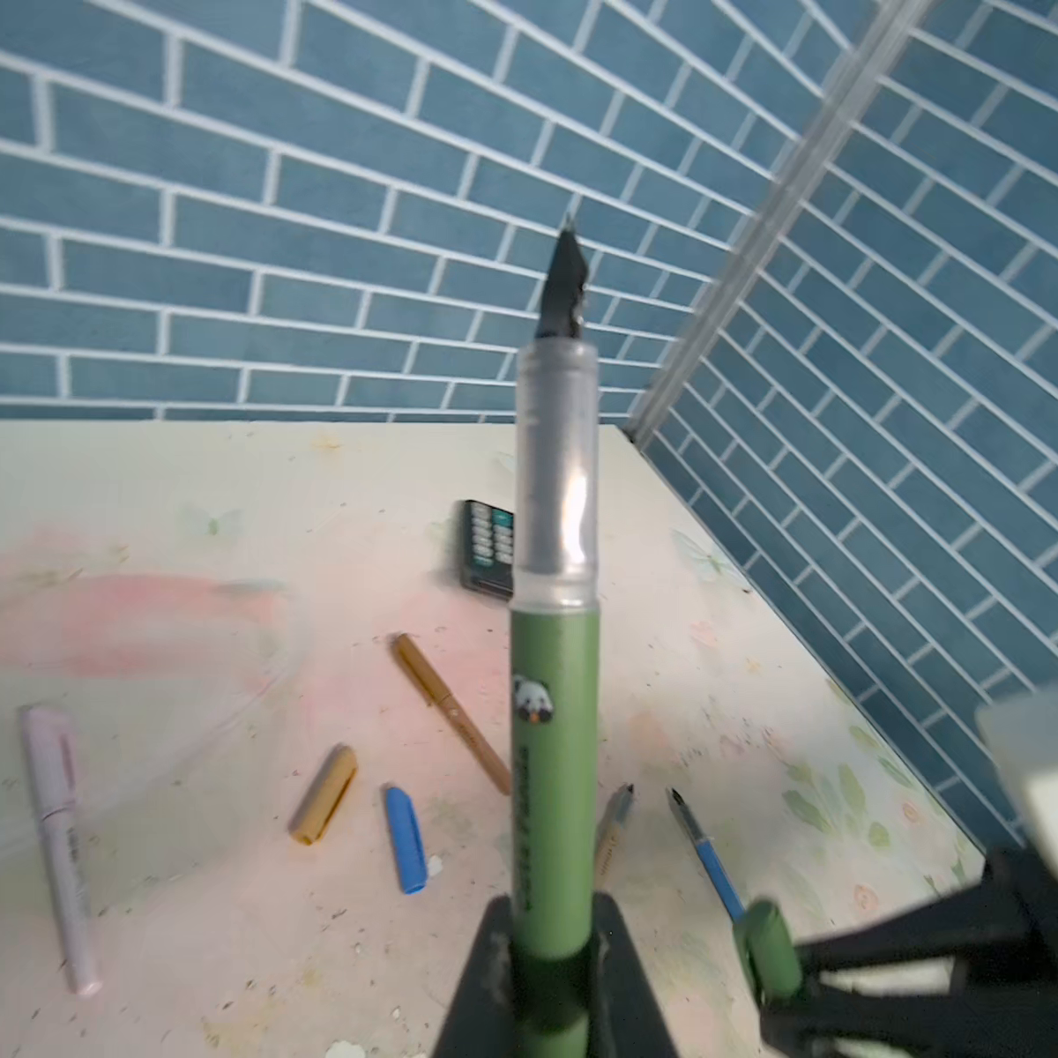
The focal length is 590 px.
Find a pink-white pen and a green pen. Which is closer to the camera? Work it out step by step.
Pink-white pen: pixel (49, 747), depth ≈ 31.0 cm
Green pen: pixel (555, 600), depth ≈ 7.2 cm
Depths: 7.2 < 31.0
Closer: green pen
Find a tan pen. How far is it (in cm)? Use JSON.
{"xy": [425, 677], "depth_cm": 43.8}
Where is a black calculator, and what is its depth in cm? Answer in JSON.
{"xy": [490, 526], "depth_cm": 56.3}
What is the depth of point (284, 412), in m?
0.559
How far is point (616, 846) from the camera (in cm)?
43.1
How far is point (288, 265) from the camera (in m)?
0.467
